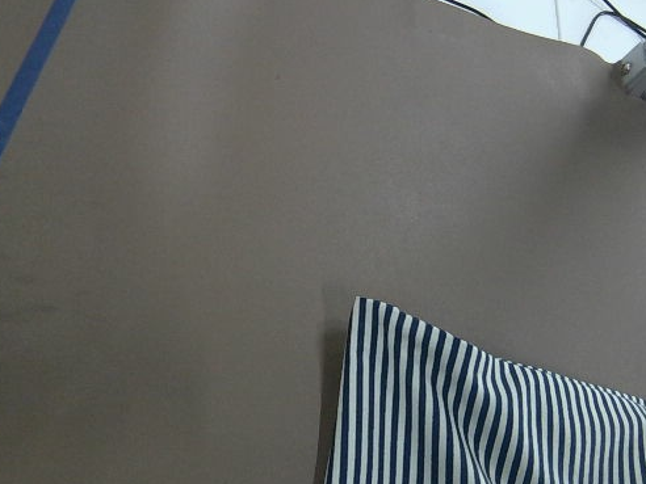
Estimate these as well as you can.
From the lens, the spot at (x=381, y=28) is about 40 centimetres away.
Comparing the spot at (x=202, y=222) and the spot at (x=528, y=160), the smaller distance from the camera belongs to the spot at (x=202, y=222).
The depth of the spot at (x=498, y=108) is 40 centimetres.
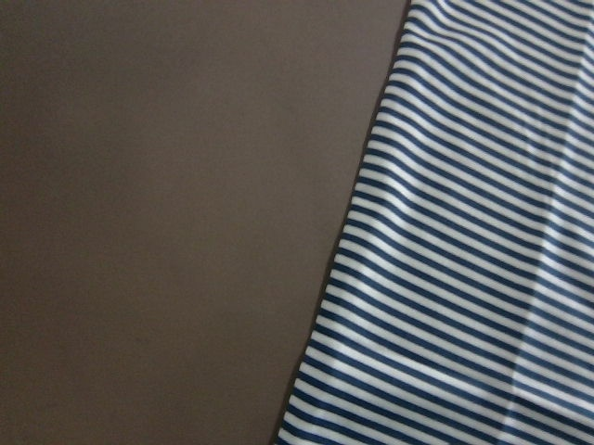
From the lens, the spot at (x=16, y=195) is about 16 centimetres away.
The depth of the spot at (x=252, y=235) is 17 centimetres.
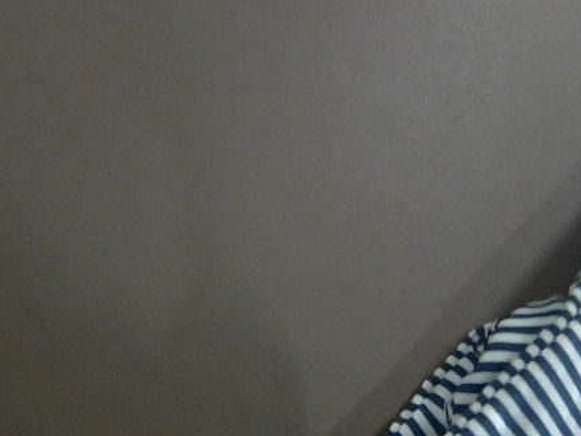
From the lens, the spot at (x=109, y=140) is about 18 centimetres away.
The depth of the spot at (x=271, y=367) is 18 centimetres.
